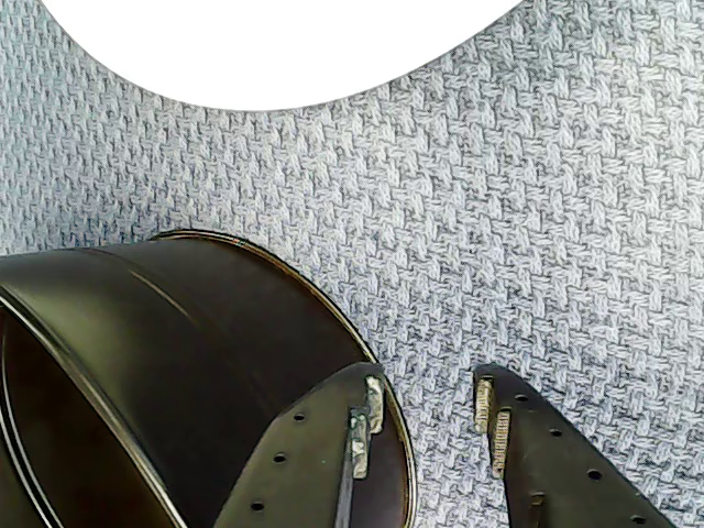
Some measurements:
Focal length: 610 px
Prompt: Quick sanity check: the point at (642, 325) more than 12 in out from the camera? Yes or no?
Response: No.

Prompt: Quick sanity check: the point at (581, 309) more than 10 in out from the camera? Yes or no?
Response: No.

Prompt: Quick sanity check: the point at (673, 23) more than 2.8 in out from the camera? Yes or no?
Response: Yes.

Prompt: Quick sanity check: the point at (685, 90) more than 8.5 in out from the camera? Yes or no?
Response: No.

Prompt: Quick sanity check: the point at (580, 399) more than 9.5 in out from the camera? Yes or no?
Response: No.

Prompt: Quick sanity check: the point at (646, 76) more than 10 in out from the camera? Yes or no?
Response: No.

